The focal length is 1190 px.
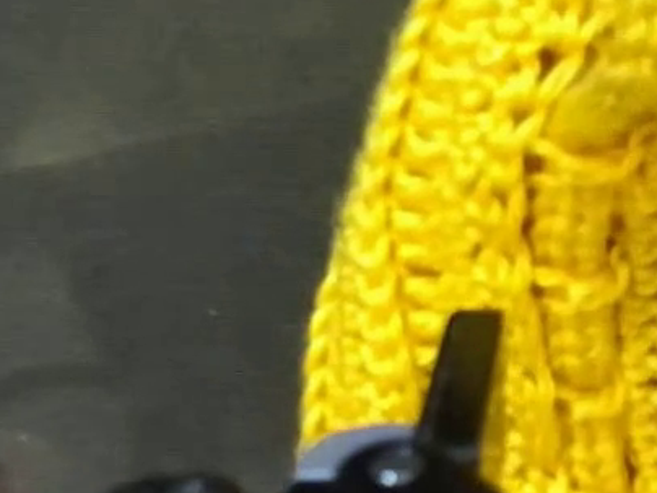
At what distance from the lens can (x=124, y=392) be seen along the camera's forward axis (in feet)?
0.95

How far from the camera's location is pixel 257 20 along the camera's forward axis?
9.43 inches

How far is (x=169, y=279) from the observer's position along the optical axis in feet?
0.89

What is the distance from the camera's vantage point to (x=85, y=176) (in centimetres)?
26.1

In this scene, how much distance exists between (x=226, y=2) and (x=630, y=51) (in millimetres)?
99

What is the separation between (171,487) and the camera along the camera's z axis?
11.4 centimetres

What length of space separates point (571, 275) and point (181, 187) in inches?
3.61

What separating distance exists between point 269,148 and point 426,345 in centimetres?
5.9

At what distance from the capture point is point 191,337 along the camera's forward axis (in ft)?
0.92

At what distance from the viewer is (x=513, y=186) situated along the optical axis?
197 millimetres

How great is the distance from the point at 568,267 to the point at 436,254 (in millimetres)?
24

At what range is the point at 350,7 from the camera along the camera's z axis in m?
0.24

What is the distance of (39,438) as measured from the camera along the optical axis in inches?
11.78

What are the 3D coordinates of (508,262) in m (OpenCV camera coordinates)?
(0.031, 0.003, 0.206)

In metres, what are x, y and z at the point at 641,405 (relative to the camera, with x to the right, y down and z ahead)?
(0.058, 0.030, 0.217)

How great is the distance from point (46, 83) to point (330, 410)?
0.278 ft

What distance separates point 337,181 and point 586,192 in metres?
0.07

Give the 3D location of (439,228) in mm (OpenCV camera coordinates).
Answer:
(19, -3, 210)
